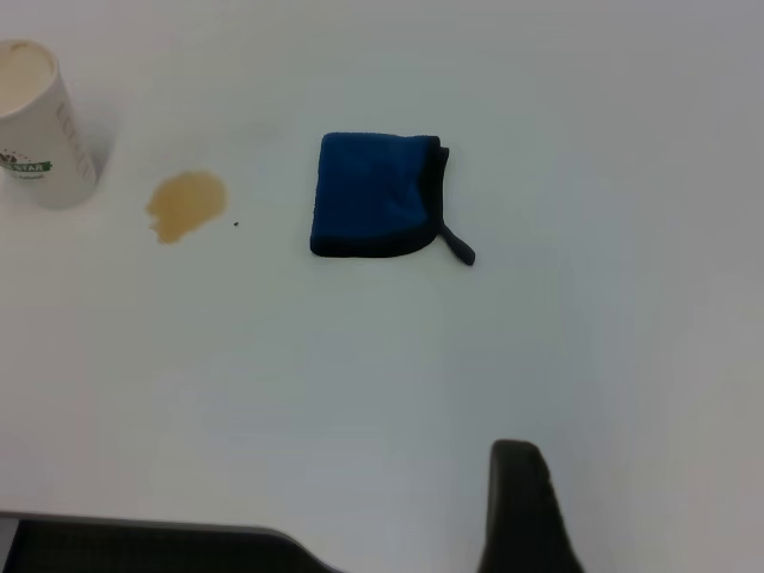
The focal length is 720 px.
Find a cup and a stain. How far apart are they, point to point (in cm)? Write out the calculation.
Cup: pixel (42, 125), depth ≈ 53.3 cm
Stain: pixel (186, 203), depth ≈ 60.9 cm
Gap across the image ≈ 9.7 cm
Depth gap = 60.9 - 53.3 = 7.6 cm
Total distance = sqrt(gap across the image^2 + depth gap^2) = sqrt(9.7^2 + 7.6^2) = 12.3 cm
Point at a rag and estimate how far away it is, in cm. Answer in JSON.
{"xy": [374, 195], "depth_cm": 59.6}
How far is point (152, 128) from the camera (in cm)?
65.6
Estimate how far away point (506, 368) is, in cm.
51.7
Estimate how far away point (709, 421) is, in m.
0.490
